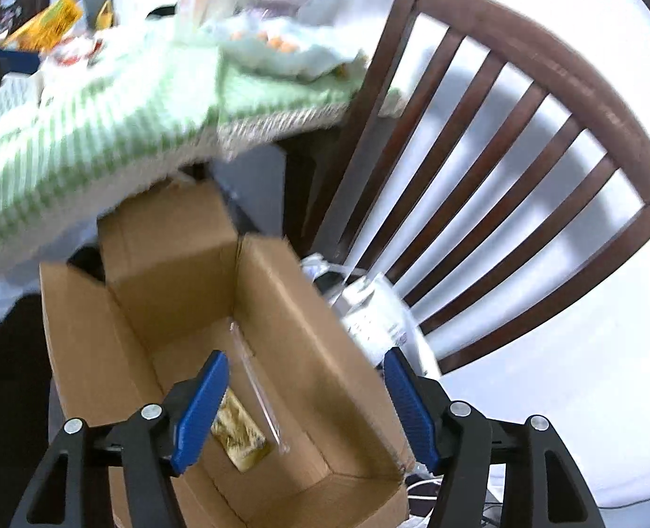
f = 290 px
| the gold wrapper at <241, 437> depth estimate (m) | 0.322 |
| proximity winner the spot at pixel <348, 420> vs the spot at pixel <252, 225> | spot at pixel <348, 420> |
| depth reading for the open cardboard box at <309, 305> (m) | 0.300 |
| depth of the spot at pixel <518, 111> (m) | 0.230 |
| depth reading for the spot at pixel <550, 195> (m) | 0.250 |
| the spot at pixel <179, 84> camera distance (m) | 0.249 |
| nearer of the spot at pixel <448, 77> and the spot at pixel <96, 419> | spot at pixel <96, 419> |
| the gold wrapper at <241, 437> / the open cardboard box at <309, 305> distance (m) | 0.208 |
